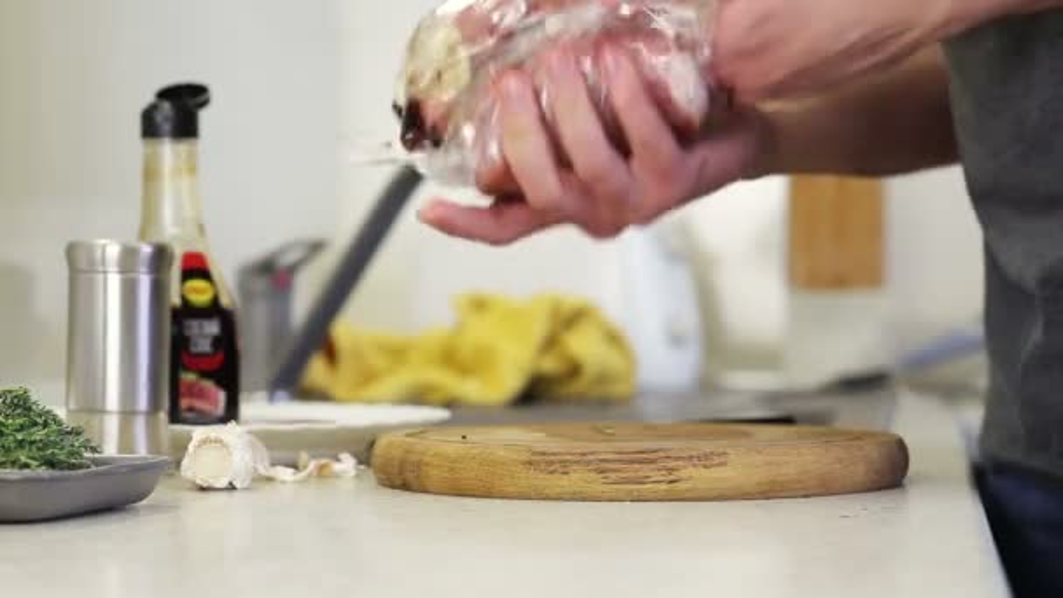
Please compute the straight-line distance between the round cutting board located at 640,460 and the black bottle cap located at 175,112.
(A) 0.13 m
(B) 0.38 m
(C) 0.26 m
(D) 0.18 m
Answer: B
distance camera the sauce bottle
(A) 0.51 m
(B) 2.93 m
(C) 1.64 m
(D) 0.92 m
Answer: C
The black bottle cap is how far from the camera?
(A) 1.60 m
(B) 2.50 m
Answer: A
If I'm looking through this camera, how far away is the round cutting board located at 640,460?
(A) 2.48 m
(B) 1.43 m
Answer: B
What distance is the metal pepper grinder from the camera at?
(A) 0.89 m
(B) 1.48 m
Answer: B
